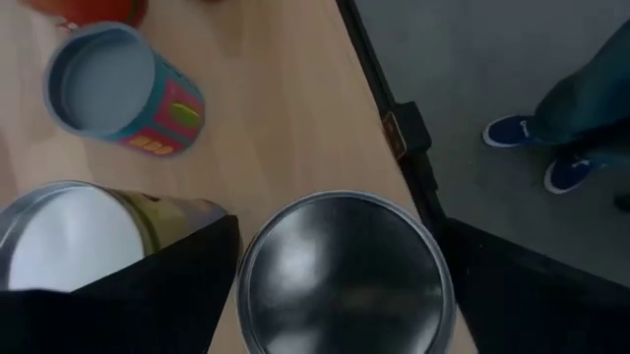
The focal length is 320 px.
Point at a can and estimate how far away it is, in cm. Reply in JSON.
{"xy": [121, 98], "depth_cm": 17.6}
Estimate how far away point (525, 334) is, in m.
0.071
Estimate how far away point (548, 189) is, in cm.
111.6
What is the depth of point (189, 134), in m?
0.212
